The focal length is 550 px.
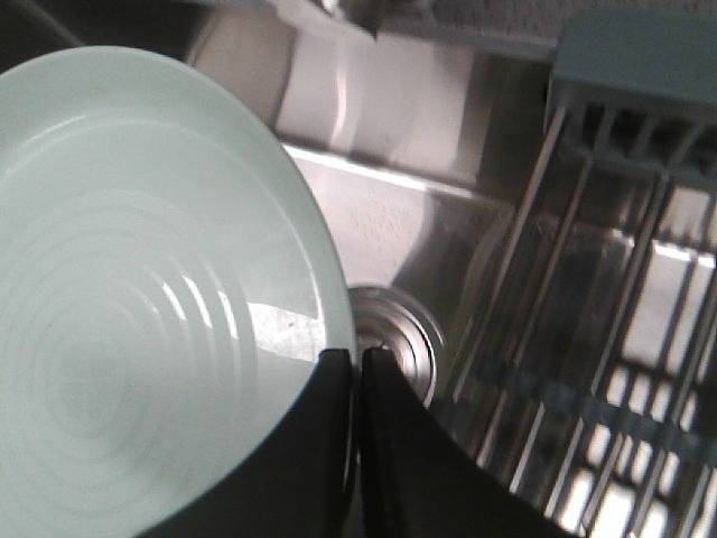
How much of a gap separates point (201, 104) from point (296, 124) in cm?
26.6

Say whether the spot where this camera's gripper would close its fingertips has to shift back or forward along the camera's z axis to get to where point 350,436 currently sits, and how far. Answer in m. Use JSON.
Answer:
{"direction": "back", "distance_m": 0.020}

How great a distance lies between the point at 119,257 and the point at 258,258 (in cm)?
4.4

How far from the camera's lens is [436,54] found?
0.26 meters

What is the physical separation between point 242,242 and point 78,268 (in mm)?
53

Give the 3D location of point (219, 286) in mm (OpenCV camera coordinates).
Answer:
(-38, 9, 154)

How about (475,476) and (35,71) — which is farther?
(35,71)

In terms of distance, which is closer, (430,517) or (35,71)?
(430,517)

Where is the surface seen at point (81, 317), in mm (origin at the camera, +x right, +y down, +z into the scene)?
(-81, 19, 164)

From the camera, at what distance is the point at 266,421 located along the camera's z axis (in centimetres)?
14.3

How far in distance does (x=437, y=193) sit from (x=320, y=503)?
382 millimetres

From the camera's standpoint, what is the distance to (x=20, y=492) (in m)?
0.16

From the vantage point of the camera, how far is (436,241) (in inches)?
17.07

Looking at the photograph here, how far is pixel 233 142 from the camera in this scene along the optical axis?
15.5 cm

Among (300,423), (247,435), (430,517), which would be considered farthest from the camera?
(247,435)

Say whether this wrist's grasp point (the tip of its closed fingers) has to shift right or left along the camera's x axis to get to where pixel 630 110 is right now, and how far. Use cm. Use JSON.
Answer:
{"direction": "right", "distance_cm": 11.1}

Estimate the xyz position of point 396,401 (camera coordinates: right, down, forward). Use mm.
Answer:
(7, 25, 93)

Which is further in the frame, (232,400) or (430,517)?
(232,400)

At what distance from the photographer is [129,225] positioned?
0.541 ft

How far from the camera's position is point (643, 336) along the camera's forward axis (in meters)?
0.37

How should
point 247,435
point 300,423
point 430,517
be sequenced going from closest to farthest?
1. point 430,517
2. point 300,423
3. point 247,435

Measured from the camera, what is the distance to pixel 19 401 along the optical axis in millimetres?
164

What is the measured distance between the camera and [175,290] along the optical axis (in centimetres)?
15.7

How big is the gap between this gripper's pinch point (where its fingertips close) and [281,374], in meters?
0.03

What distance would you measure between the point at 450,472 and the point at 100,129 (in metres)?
0.15

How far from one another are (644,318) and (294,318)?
0.31 m

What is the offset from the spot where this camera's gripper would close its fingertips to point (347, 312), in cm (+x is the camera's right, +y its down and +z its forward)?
(-0.2, -1.6, 1.5)
